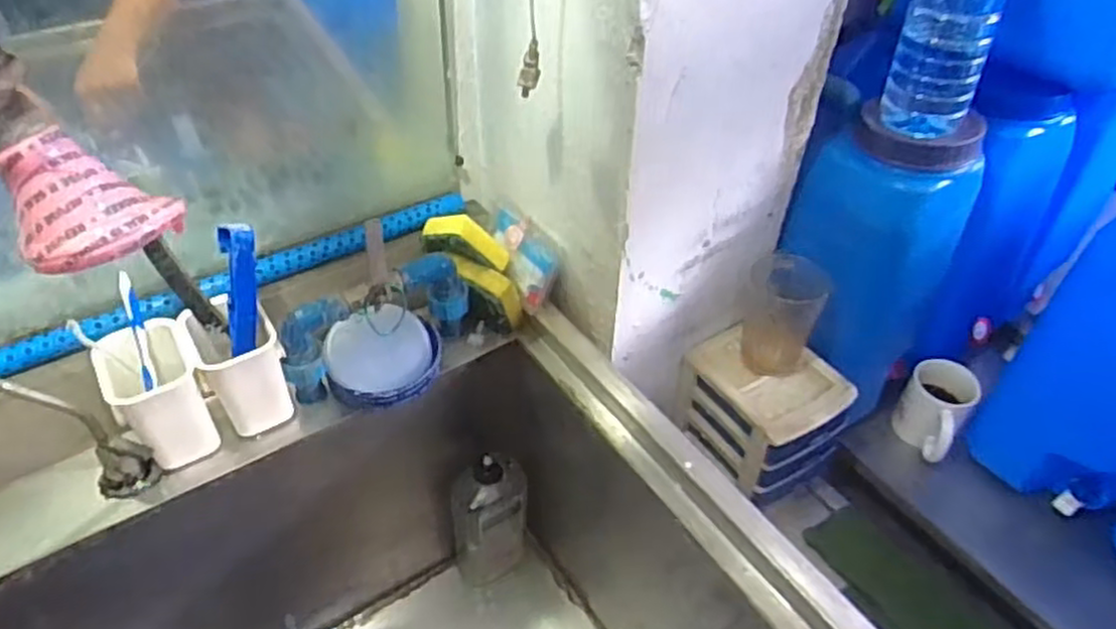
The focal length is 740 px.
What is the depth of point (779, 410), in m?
0.856
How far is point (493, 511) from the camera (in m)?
0.924
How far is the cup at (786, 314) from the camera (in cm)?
87.5
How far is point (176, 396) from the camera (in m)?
0.641
